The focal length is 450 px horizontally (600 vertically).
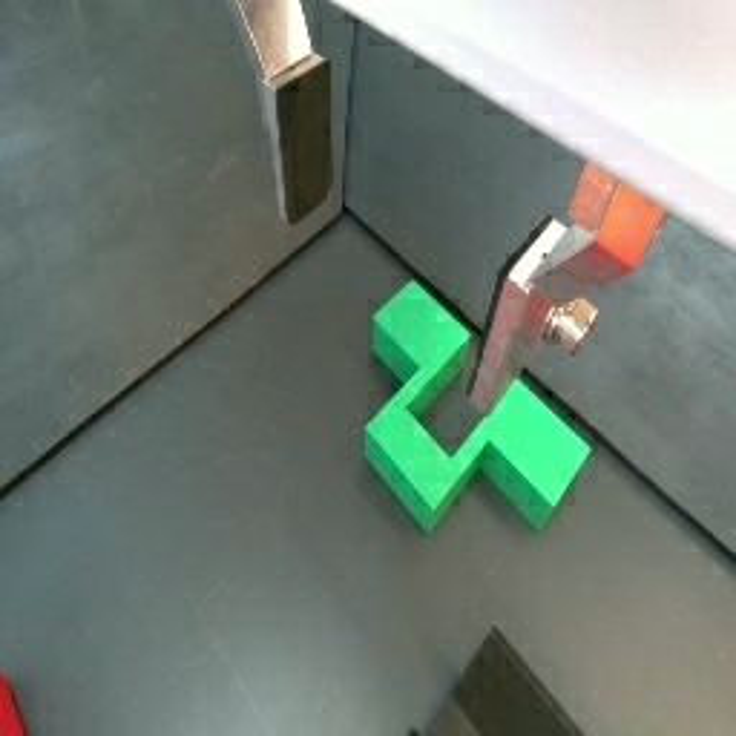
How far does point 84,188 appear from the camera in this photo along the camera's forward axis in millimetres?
319

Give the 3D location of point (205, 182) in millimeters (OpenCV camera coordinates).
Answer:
(-125, -115, 363)

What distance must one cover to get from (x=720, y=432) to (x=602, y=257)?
267 mm

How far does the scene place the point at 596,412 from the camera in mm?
326

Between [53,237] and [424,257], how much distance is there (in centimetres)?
28.4

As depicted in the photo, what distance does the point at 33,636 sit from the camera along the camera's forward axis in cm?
26.9

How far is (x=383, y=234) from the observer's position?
16.45 inches

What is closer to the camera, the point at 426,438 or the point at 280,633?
the point at 280,633

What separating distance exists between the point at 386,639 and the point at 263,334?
0.203 m

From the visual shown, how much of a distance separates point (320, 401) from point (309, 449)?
33mm

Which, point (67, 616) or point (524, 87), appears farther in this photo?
point (67, 616)

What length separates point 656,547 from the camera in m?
0.294

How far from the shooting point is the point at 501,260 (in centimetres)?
36.1

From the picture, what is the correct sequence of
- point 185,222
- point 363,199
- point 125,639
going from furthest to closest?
point 363,199
point 185,222
point 125,639

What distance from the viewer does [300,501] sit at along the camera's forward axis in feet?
1.011

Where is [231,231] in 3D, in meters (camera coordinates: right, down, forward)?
(-0.107, -0.088, 0.378)

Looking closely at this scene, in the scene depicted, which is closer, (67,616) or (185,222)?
(67,616)

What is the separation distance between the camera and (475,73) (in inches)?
2.93

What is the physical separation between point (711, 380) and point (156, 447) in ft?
1.247

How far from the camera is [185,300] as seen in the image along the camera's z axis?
0.361 m

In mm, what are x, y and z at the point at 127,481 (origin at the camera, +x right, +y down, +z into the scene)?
(-163, 58, 315)

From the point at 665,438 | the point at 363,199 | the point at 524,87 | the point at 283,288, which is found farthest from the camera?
the point at 363,199

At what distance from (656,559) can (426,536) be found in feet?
0.491
